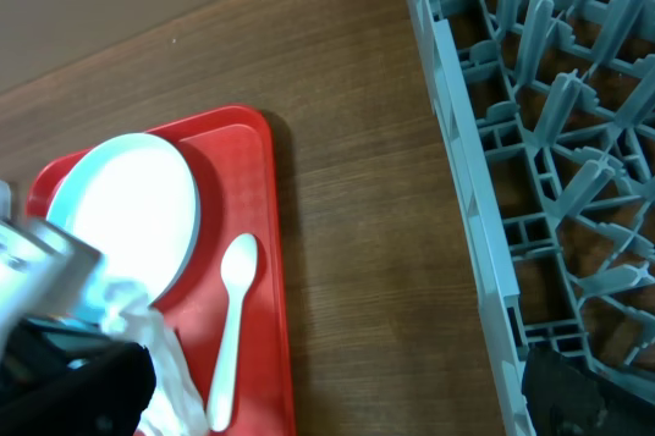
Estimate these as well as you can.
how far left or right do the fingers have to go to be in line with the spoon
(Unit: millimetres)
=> left by 82 millimetres
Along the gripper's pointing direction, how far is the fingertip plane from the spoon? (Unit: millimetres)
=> 218 millimetres
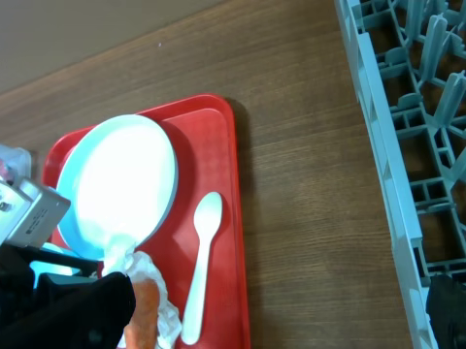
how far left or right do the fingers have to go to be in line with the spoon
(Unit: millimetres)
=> left by 79 millimetres
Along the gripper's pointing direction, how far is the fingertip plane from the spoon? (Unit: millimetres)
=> 221 millimetres
